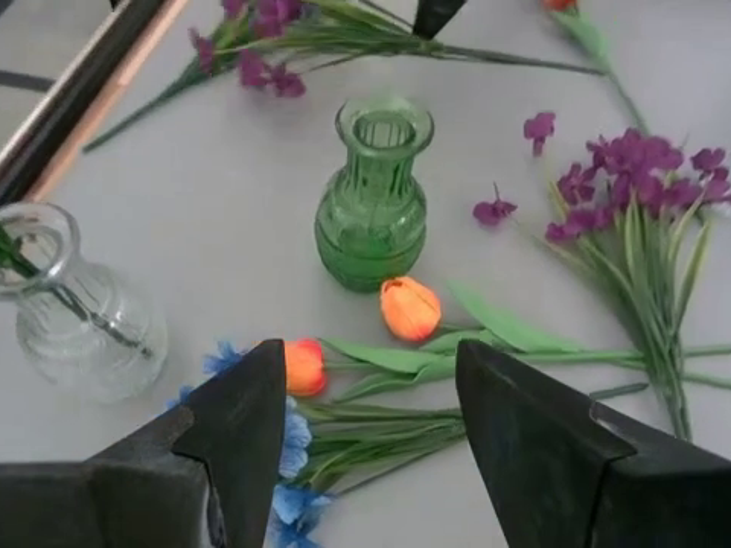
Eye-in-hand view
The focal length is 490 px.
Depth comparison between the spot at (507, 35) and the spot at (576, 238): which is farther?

That's the spot at (507, 35).

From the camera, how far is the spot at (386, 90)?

Depth: 0.465 m.

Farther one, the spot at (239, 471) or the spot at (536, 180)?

The spot at (536, 180) is the farther one.

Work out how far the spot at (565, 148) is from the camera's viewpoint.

0.443 m.

